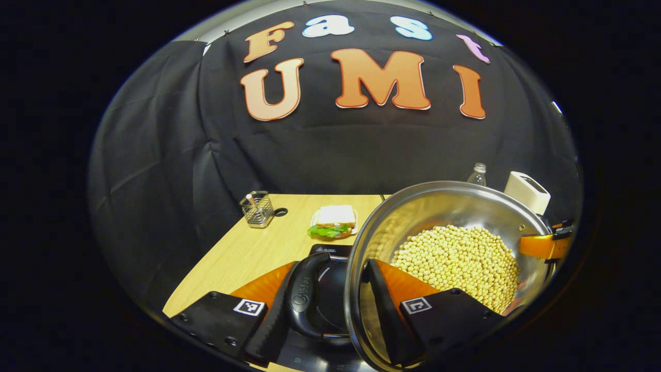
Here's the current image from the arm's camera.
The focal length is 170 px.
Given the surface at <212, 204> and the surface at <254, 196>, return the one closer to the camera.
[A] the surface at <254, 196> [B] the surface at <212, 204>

A

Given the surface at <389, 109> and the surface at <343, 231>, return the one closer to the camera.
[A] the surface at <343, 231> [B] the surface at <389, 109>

A

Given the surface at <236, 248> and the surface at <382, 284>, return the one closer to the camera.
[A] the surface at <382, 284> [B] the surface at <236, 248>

A

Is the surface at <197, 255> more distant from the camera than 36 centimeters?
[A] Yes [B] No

A

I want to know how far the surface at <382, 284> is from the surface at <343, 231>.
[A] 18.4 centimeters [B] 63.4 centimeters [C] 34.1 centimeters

C

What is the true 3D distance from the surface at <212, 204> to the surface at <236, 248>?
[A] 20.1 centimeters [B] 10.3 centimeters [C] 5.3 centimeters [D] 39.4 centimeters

D

